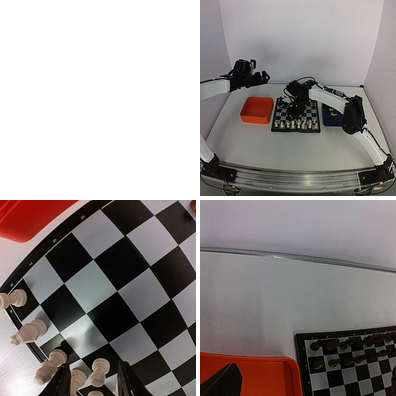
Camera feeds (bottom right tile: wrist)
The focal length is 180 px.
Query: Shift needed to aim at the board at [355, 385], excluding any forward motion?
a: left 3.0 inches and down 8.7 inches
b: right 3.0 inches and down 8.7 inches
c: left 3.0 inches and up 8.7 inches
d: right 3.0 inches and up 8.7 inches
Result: b
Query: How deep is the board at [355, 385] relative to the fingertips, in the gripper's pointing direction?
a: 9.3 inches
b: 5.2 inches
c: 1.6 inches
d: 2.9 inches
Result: b
